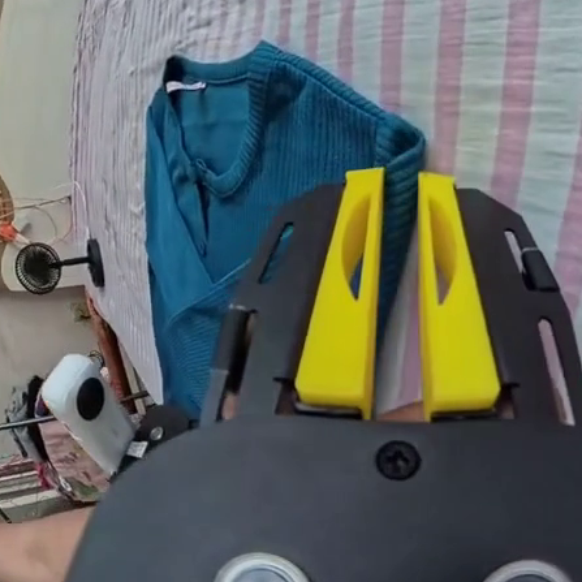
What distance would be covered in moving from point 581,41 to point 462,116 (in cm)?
6.1

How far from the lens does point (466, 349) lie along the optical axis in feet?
0.221

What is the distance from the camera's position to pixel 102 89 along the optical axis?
0.908 meters

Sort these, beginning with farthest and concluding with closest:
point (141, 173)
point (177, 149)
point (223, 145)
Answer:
point (141, 173), point (177, 149), point (223, 145)

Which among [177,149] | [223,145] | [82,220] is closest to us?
[223,145]

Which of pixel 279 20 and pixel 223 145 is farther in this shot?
pixel 223 145

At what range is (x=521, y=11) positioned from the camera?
0.094m

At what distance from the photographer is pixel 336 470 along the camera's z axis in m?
0.054

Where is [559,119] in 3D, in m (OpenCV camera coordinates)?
(0.099, -0.060, 0.099)

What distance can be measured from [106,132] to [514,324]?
105.8cm

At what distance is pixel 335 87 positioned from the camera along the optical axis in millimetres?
184

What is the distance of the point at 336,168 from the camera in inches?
7.94

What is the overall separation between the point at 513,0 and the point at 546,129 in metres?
0.058

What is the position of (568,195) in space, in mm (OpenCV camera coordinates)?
(103, -31, 107)

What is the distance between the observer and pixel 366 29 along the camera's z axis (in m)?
0.158

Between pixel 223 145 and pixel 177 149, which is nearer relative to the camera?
pixel 223 145

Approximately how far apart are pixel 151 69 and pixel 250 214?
400 mm

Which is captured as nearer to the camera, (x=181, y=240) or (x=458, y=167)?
(x=458, y=167)

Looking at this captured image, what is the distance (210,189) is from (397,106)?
22.8cm

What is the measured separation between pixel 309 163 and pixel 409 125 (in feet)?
0.267

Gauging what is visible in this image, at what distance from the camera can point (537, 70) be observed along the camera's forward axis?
3.90 inches

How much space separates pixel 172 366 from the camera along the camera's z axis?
0.664 metres

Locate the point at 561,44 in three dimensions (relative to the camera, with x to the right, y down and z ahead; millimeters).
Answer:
(98, -88, 87)
